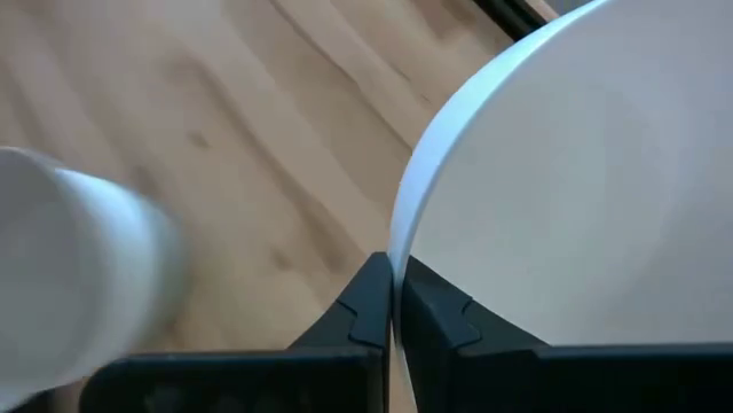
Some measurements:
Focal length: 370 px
> is there a white bowl here
True or false?
True
> Need depth of the surface at (446, 306) from the camera. Answer in centimetres. Roughly is fine. Leave out the unit.
7
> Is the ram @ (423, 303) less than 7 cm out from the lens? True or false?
Not in the image
